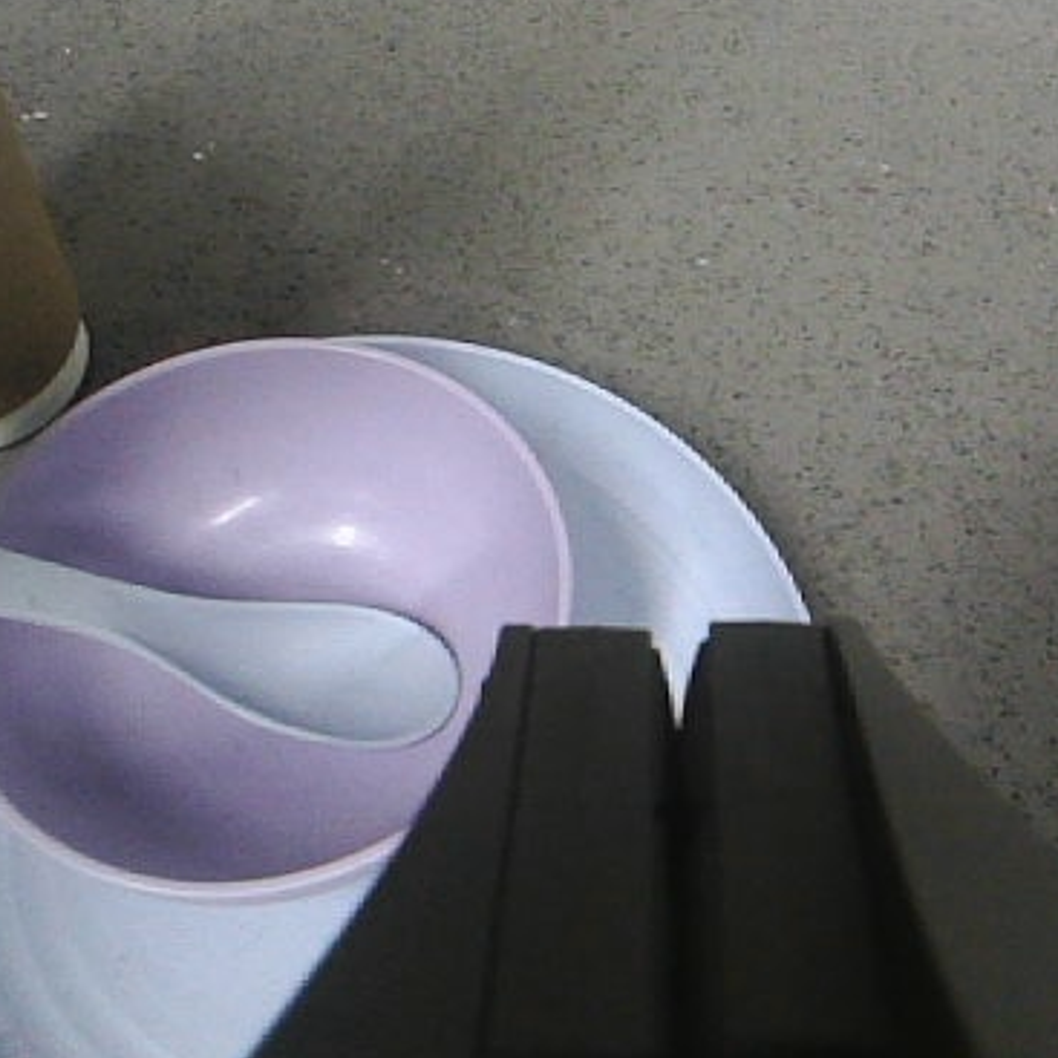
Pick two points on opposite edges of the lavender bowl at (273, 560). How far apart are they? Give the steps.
Real size ~ 13.0 cm
Edges: (54, 849), (421, 368)
Size in the image = sqrt((421 - 54)**2 + (849 - 368)**2) = 605 px
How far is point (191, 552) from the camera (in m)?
0.357
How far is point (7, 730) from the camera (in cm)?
30.0
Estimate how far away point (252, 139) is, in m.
0.475
